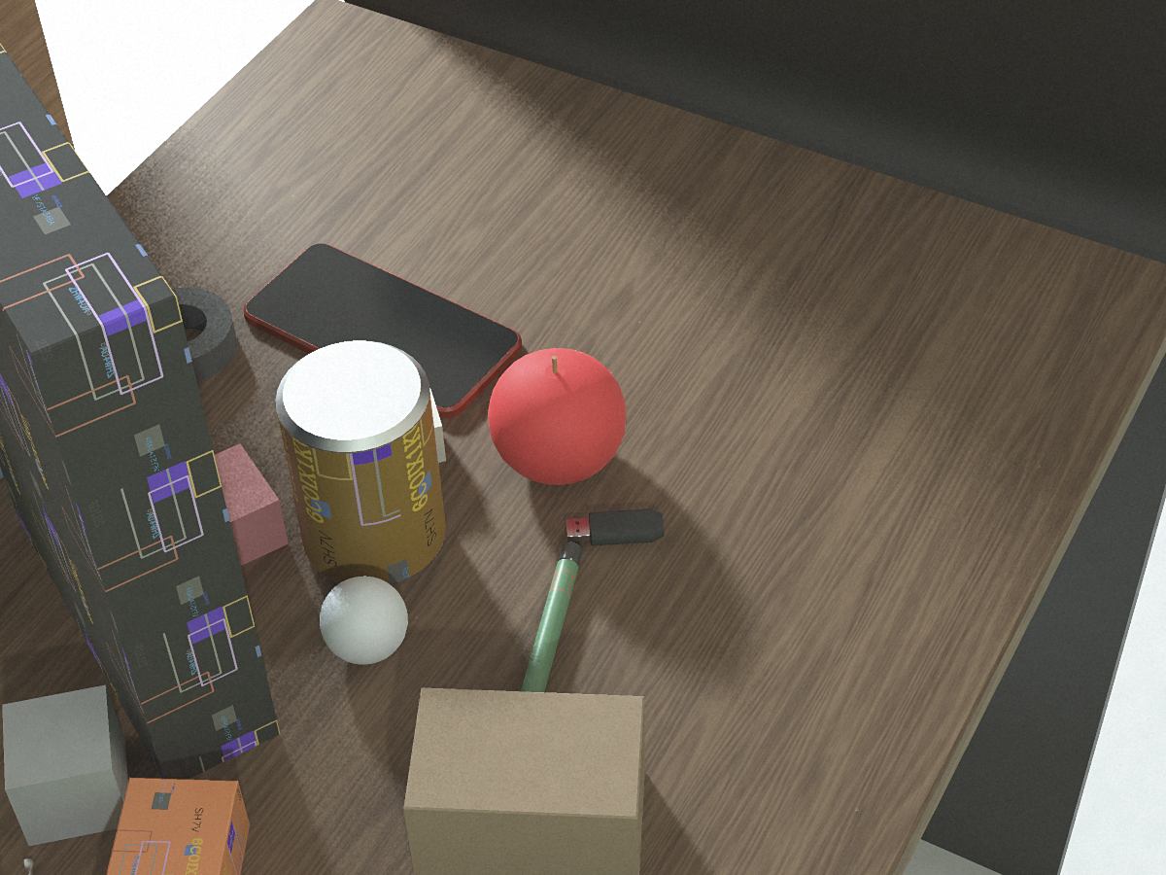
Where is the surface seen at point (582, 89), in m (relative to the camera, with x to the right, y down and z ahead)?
(0.000, -0.222, 1.303)

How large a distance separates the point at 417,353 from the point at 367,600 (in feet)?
0.668

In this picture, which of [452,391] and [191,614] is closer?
[191,614]

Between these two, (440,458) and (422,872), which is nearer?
(422,872)

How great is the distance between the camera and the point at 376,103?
1.300 meters

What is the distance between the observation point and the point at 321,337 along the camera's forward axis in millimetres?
1144

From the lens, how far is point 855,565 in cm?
103.3

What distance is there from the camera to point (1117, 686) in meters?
1.890

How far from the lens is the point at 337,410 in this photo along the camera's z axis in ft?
3.164

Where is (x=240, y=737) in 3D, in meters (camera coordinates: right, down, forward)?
(-0.161, 0.141, 0.957)

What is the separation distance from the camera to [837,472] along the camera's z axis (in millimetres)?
1077

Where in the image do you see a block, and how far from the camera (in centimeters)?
(64,764), 90.8 centimeters

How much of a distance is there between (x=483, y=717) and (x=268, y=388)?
0.302 metres

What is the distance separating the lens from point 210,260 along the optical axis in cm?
120.3

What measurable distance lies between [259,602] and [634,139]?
1.346ft

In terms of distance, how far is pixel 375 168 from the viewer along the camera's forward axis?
1256mm

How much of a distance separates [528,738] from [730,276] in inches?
14.99

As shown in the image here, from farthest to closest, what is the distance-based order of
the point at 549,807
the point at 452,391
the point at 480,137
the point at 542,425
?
the point at 480,137 → the point at 452,391 → the point at 542,425 → the point at 549,807
